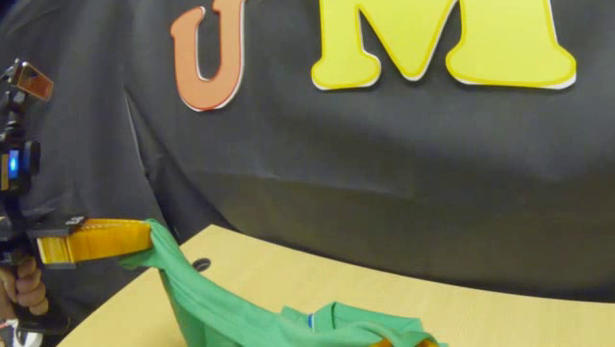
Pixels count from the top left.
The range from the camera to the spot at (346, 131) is 44.5 cm.
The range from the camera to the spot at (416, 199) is 41.1 cm.
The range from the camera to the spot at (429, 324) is 35.7 cm.
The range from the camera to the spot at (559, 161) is 26.3 cm.
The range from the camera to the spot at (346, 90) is 42.3 cm.
